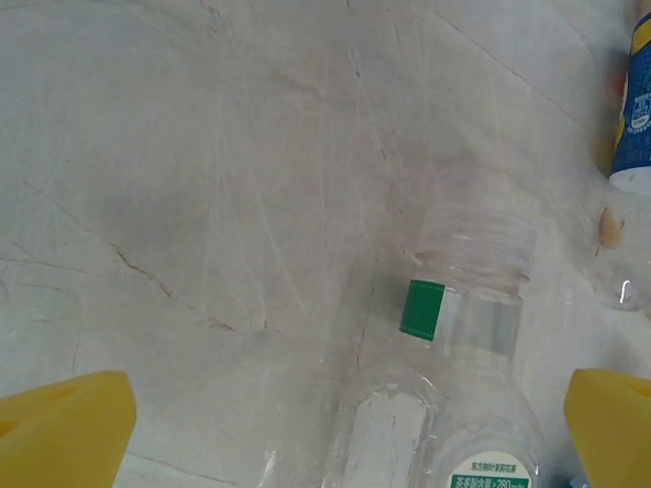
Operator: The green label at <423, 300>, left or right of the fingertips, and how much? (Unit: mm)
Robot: The sideways correction needed to align the end effector with the green label at <423, 300> is 26 mm right.
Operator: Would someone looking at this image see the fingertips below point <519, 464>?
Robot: No.
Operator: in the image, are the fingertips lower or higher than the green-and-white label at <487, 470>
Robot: The fingertips are higher in the image.
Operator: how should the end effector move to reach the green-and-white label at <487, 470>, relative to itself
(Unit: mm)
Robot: The TCP reaches the green-and-white label at <487, 470> after a tool-frame translation of 42 mm right, 50 mm down and 16 mm forward.
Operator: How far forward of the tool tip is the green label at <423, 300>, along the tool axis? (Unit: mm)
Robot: Along the gripper's pointing direction, the green label at <423, 300> lies ahead of the fingertips by 52 mm.
